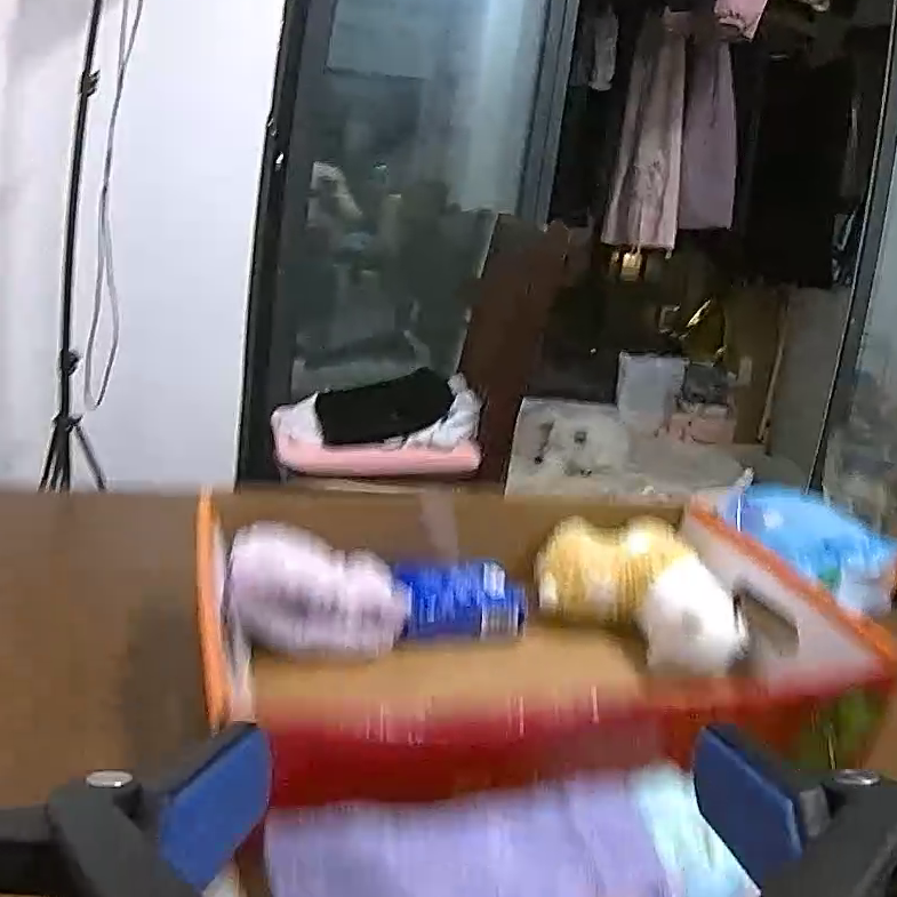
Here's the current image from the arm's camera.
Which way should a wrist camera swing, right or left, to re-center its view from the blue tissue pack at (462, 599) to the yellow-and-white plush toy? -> Right
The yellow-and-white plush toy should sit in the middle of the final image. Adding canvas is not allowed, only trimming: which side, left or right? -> Left
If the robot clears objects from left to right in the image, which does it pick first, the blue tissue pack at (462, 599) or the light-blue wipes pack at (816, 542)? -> The blue tissue pack
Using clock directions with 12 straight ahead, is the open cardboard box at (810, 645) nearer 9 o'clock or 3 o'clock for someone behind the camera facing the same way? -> 3 o'clock
